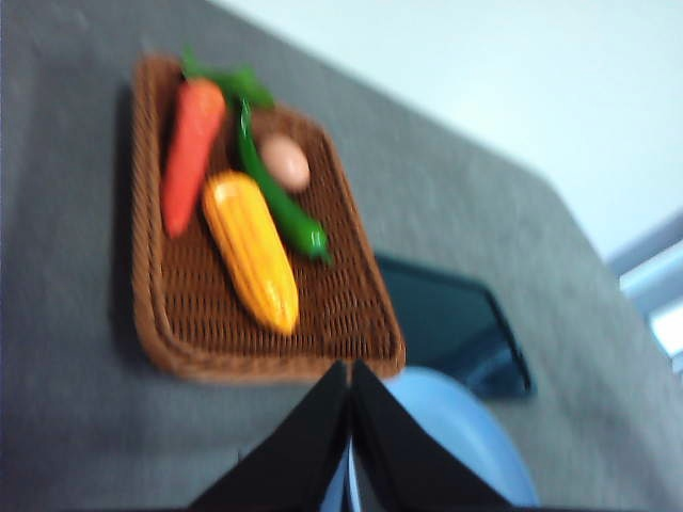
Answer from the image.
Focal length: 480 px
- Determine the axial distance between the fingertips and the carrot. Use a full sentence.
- Counting only the direction the gripper points, the carrot is ahead of the jaw tips by 27.8 centimeters.
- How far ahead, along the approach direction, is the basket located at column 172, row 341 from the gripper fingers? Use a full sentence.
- Along where the gripper points, the separation between its tips and the basket is 11.7 centimeters.
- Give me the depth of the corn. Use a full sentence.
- The estimated depth of the corn from the camera is 34.6 centimeters.
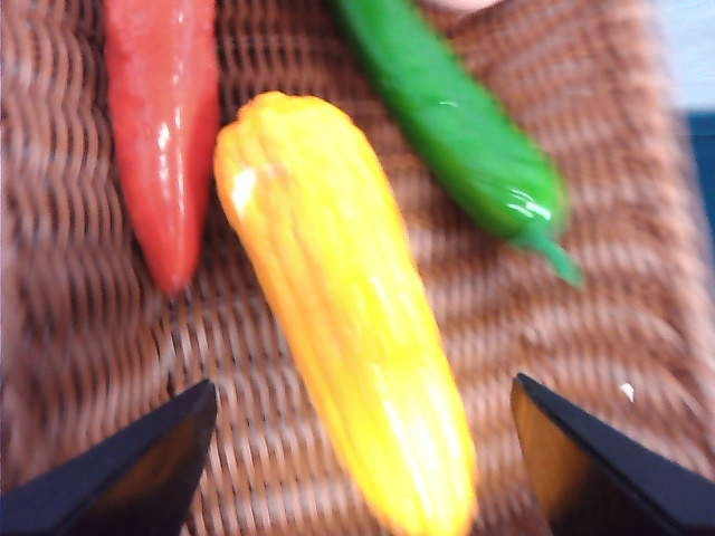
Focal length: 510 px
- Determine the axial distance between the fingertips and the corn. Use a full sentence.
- Counting only the direction the gripper points, the corn is ahead of the jaw tips by 1.9 centimeters.
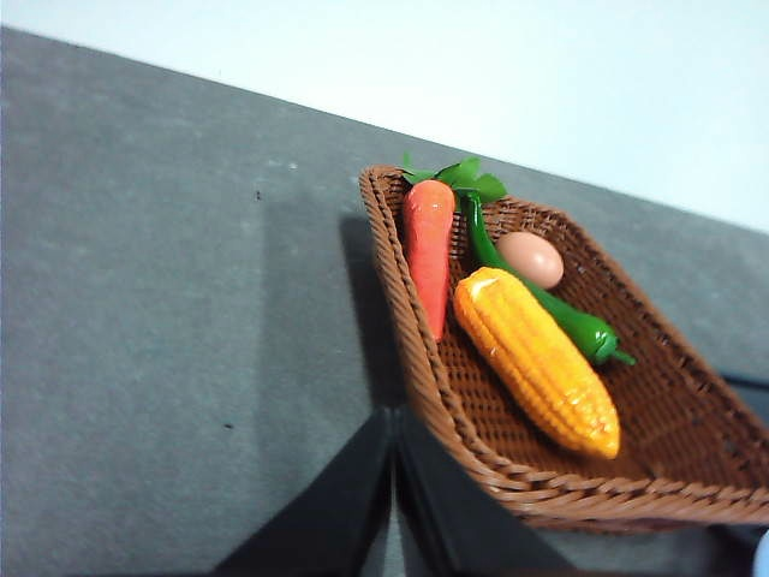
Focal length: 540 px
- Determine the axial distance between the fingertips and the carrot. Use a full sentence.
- Counting only the direction the gripper points, the carrot is ahead of the jaw tips by 24.8 centimeters.
